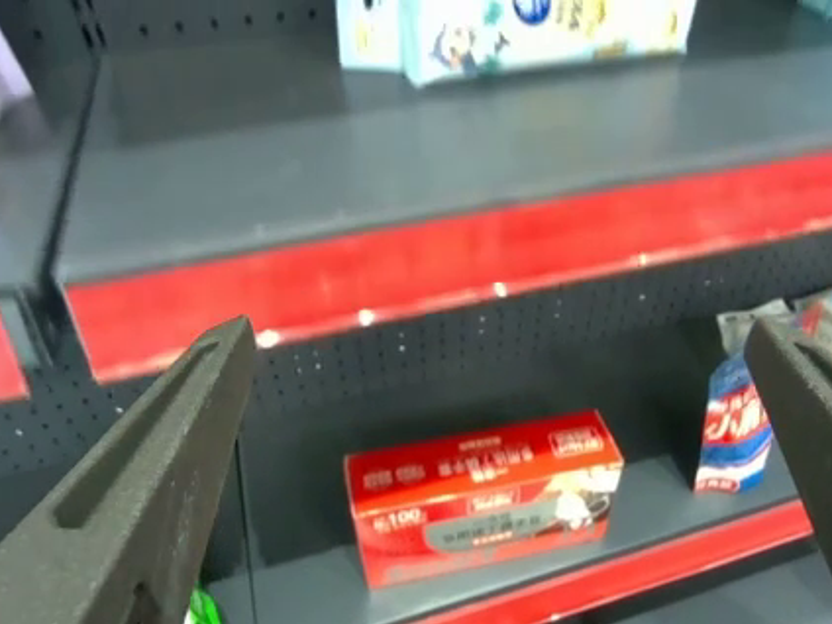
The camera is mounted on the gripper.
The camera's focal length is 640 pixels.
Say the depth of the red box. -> 54.8 cm
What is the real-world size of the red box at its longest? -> 23.8 cm
